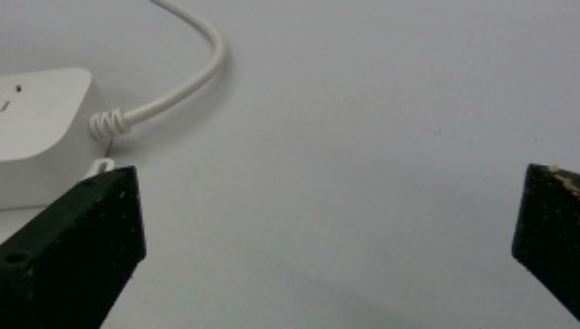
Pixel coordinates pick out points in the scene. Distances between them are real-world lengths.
[INFO] distance from the spot at pixel (219,78) to the spot at pixel (466,170): 6in.
[INFO] farther of the spot at pixel (337,314) and the spot at pixel (474,193): The spot at pixel (474,193).
[INFO] camera depth of the spot at pixel (523,35): 10in.
[INFO] the spot at pixel (419,310) ↔ the spot at pixel (194,86) distance: 6in.
[INFO] the spot at pixel (419,310) z-depth: 6in.
[INFO] the spot at pixel (466,170) distance from lens: 7in.
